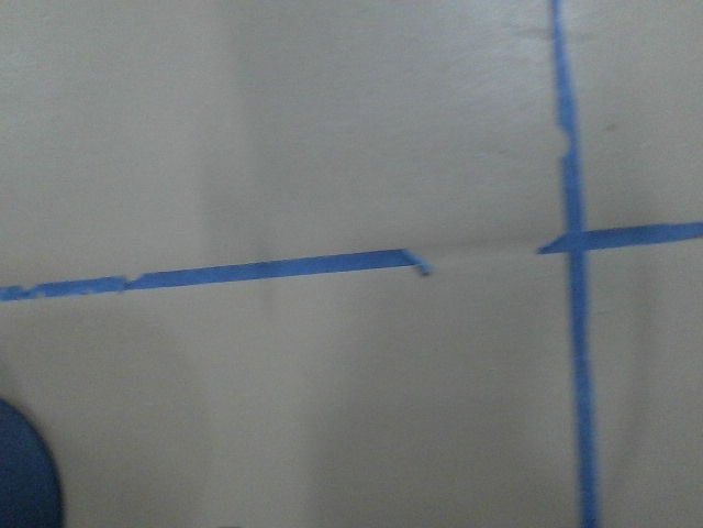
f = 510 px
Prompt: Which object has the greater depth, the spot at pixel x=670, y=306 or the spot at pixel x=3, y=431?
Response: the spot at pixel x=3, y=431

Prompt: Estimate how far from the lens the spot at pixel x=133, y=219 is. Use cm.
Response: 32.8 centimeters

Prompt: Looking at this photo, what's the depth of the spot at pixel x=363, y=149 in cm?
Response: 29.5 centimeters

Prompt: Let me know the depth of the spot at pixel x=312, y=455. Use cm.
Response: 30.0 centimeters

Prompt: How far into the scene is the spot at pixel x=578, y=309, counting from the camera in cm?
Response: 27.0 centimeters

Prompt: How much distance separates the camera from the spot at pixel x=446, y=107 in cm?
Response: 28.5 centimeters

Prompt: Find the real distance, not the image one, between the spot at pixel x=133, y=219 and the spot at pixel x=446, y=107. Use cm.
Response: 20.8 centimeters

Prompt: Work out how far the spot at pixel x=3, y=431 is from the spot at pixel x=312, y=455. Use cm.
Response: 20.9 centimeters

